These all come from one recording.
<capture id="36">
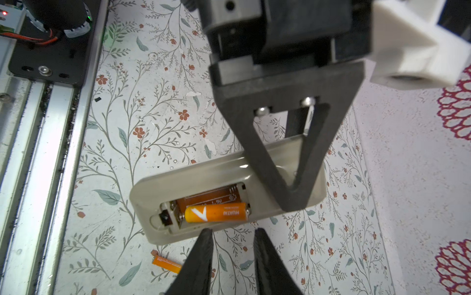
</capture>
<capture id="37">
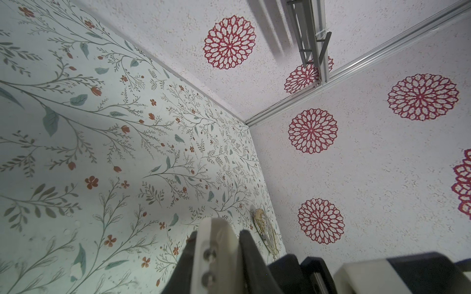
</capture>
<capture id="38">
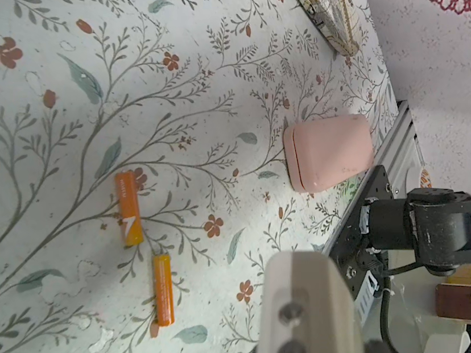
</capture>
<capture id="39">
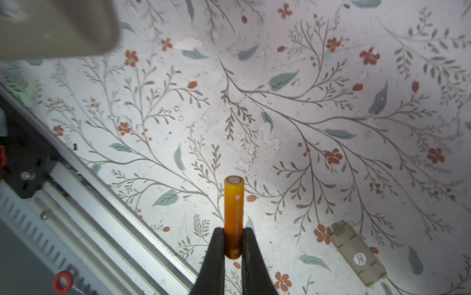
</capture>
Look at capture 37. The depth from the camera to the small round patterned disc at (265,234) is 55.0 cm.
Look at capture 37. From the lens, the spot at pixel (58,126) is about 22.5 cm away.
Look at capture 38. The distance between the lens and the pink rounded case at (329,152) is 40.0 cm.
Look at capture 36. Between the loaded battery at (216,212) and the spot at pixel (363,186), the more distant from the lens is the spot at pixel (363,186).
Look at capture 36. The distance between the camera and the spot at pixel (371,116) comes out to 56.8 cm.
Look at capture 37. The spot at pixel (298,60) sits 64.5 cm from the camera.
